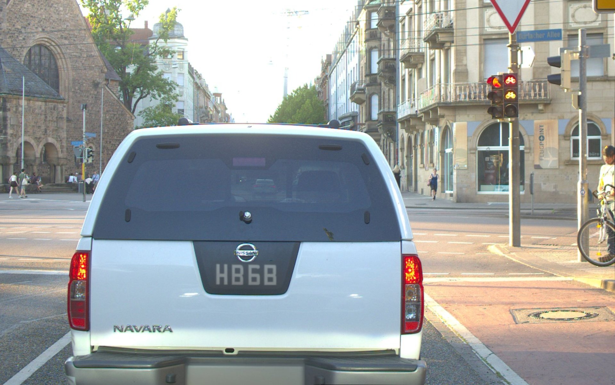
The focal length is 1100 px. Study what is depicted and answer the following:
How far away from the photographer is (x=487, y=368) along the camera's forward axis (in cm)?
864

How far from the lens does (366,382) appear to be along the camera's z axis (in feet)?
16.8

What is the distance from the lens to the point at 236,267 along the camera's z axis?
5.21 m

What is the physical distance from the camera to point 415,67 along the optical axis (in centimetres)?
6615

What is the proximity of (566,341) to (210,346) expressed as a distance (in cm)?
523

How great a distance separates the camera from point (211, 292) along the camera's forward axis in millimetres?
5274

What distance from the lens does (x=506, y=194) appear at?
51020mm

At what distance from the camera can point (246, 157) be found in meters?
5.38

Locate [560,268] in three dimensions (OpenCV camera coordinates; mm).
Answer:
(3694, 1152, 15906)

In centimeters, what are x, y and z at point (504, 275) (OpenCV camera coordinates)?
(275, 119, 1516)

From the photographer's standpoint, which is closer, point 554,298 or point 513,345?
point 513,345

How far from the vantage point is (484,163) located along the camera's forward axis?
2027 inches

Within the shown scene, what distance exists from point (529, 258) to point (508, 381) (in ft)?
33.0

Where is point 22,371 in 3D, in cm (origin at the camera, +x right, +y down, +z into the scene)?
(-209, 134, 811)

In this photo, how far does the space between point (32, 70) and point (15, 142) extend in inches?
263

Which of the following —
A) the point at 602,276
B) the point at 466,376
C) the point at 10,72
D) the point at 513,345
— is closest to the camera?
the point at 466,376

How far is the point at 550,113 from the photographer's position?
5015cm

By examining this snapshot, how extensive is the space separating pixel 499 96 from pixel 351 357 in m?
46.7

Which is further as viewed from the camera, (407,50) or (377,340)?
(407,50)

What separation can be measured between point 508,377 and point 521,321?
8.90 feet

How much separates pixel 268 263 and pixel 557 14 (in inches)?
1851

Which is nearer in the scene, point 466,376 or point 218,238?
point 218,238

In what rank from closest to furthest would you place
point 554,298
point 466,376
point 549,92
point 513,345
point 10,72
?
1. point 466,376
2. point 513,345
3. point 554,298
4. point 549,92
5. point 10,72
